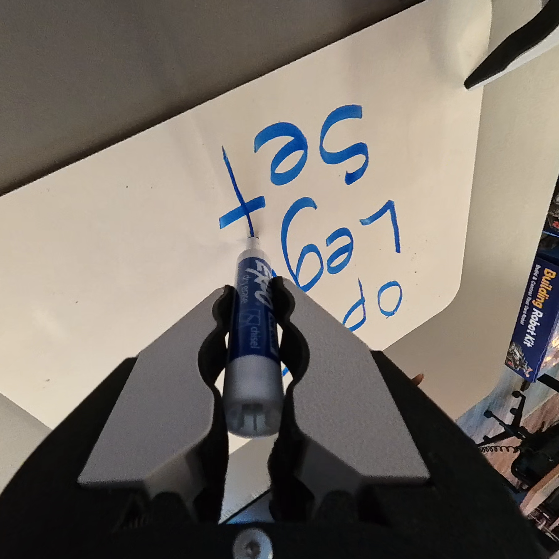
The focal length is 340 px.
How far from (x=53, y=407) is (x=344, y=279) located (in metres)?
0.196

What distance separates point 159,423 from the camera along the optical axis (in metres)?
0.070

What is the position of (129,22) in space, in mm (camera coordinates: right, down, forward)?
(-55, -92, 130)

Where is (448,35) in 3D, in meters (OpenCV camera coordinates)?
(0.090, -0.129, 0.203)

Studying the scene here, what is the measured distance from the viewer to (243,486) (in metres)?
0.294

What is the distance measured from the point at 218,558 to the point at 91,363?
156 mm

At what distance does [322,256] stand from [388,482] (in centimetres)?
17.0

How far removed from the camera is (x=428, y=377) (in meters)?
0.384

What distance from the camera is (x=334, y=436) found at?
69mm

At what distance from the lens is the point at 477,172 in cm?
26.8

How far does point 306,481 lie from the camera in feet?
0.226

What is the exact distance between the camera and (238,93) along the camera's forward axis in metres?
0.158

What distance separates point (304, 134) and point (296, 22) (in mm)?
44

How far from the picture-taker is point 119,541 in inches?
1.78

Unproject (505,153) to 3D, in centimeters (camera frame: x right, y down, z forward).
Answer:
(16.8, -9.1, 27.5)

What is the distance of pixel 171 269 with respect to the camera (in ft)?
0.568
